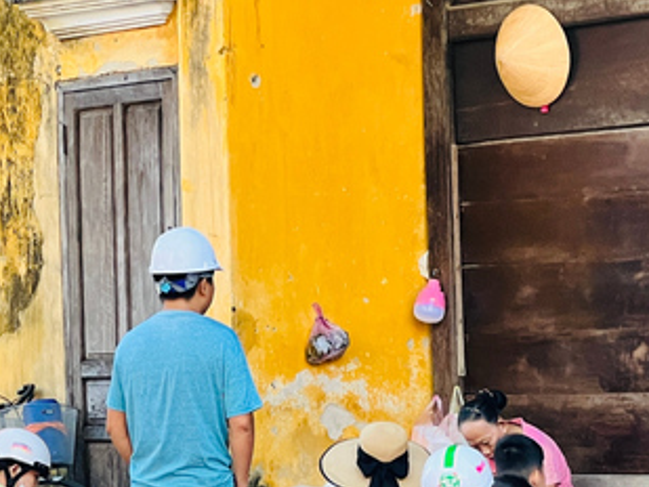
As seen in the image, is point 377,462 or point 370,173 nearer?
point 377,462

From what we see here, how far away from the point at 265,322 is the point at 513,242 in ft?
4.72

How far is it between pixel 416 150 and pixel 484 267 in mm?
768

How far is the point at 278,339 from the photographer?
35.6 feet

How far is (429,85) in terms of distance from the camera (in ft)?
36.7

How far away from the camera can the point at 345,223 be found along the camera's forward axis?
11.1m

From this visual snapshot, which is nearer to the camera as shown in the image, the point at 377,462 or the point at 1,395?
the point at 377,462

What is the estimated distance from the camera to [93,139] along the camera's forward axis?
455 inches

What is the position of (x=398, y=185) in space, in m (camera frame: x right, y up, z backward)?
(0.42, 0.33, -11.21)

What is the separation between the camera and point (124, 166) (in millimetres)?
11404

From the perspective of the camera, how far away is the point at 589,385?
418 inches

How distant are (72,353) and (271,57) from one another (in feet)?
7.13

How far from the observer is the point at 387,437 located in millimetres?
8527

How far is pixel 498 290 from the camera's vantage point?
36.1 ft

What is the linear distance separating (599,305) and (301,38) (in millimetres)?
2222

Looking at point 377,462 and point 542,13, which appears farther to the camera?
point 542,13

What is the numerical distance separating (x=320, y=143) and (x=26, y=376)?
236 cm

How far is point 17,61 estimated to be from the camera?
12.0 metres

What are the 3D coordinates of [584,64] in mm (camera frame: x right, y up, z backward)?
(1402, 970, -10610)

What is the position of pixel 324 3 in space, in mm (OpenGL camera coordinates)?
(2, 1341, -11107)

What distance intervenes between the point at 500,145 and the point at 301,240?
123cm
